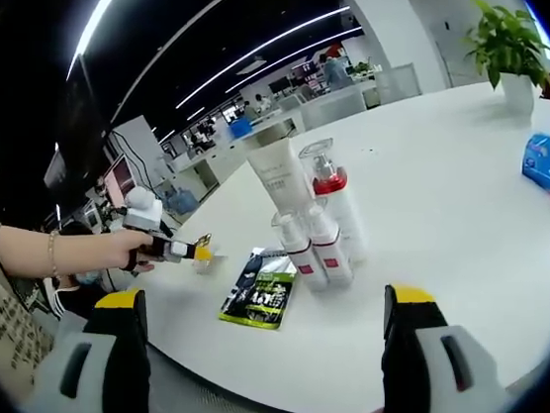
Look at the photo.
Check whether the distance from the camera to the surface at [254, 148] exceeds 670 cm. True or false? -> False.
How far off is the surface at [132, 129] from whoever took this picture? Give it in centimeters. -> 367 cm.
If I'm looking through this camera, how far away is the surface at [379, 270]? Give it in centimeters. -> 23 cm.
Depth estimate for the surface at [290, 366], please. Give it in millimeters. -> 178 mm.
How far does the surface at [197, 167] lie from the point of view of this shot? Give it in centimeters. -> 379 cm.
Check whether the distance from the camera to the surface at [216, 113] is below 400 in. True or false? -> True.
